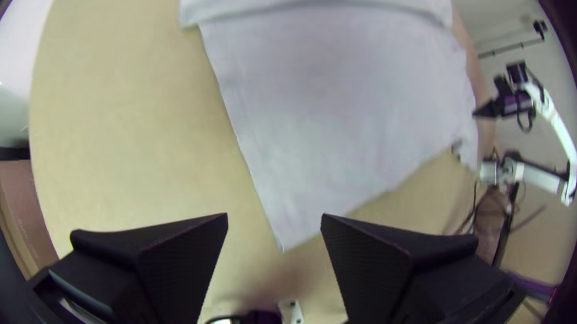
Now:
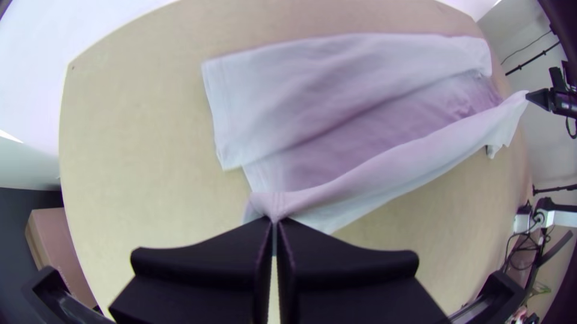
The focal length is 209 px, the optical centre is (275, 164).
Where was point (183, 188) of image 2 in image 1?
[144, 47]
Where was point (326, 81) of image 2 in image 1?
out of view
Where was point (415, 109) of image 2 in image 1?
[364, 19]
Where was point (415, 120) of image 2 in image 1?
[364, 26]
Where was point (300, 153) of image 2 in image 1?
[252, 23]
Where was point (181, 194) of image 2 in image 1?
[141, 52]
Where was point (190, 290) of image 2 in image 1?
on the gripper
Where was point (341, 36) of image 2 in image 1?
out of view
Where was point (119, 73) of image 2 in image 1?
out of view
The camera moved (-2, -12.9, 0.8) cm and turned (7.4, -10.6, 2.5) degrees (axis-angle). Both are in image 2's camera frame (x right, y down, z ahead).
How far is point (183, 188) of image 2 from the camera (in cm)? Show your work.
Same point in image 1: (144, 47)
Lens distortion: too large to triangulate
Depth by eye ~ 20.8 cm
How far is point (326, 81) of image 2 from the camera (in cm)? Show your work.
Same point in image 1: out of view, so can't triangulate
Depth by eye ~ 23.6 cm
